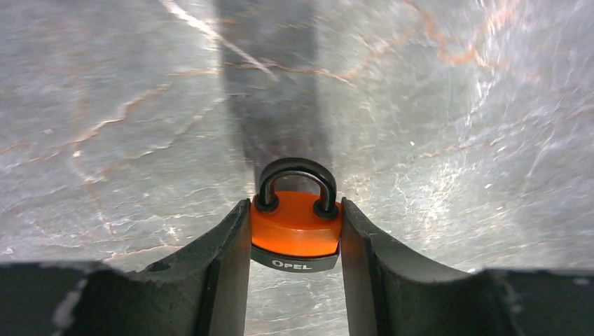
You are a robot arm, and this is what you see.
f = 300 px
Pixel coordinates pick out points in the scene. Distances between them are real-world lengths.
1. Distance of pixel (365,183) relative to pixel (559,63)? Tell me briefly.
~3.9 inches
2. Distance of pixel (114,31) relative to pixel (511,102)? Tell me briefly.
~6.7 inches
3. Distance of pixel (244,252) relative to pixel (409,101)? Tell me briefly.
~3.8 inches
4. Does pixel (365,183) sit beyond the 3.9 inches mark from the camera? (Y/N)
Y
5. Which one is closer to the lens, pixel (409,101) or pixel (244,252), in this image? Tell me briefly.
Pixel (244,252) is the nearer one.
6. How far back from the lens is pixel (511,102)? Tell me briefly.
That's 5.5 inches.
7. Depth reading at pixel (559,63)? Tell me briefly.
I'd say 5.1 inches.
